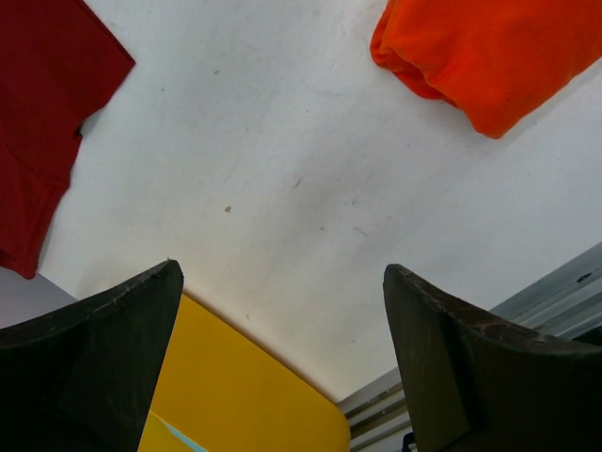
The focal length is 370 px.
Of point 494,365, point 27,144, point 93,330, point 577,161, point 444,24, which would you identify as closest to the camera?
point 494,365

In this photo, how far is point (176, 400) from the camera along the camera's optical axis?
0.29 metres

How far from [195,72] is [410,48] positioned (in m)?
0.15

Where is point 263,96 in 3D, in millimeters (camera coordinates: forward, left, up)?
(249, 20, 90)

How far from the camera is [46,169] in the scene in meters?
0.33

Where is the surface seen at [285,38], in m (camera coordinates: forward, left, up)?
(0.226, 0.005, 0.118)

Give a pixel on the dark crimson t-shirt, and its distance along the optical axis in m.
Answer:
(42, 122), 0.307 m

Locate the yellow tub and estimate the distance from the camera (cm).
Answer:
(245, 386), 33.0 cm

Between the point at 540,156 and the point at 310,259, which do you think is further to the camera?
the point at 310,259

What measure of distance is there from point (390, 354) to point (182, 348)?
0.19 m

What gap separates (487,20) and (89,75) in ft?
0.87

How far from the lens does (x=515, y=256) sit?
0.25 m

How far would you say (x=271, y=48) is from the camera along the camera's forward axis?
232 mm

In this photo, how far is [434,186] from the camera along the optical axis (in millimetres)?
245

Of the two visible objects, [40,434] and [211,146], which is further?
[211,146]

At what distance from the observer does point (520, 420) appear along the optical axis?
0.06 meters

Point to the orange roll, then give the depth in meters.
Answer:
[489, 52], 0.158 meters

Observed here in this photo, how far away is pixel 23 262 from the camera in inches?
16.43

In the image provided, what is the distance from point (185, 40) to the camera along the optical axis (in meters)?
0.24

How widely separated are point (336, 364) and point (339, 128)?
233 mm
